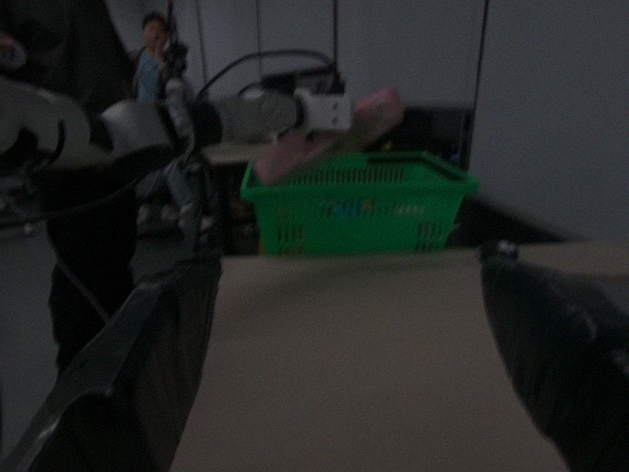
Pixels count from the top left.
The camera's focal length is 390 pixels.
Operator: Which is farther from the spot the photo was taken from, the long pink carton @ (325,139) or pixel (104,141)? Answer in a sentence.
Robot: Between pixel (104,141) and the long pink carton @ (325,139), the one that lies farther from the camera is the long pink carton @ (325,139).
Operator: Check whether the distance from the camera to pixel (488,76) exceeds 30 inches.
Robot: yes
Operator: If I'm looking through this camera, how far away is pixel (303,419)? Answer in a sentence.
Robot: In this image, the depth of pixel (303,419) is roughly 12.9 inches.
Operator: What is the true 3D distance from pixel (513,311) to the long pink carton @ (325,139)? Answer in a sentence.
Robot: The real-world distance between pixel (513,311) and the long pink carton @ (325,139) is approximately 19.7 inches.
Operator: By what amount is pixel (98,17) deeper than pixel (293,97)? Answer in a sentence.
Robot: From the viewpoint, pixel (98,17) is farther than pixel (293,97) by approximately 17.4 inches.
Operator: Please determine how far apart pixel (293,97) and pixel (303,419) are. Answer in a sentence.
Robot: Measured in 3D, the distance from pixel (293,97) to pixel (303,419) is 15.3 inches.
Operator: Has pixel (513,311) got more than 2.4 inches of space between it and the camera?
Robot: yes
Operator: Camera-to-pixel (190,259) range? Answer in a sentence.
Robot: The scene depth at pixel (190,259) is 3.8 inches.
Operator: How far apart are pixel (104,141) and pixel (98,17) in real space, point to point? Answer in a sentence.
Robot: Going straight from pixel (104,141) to pixel (98,17) covers 32.6 inches.
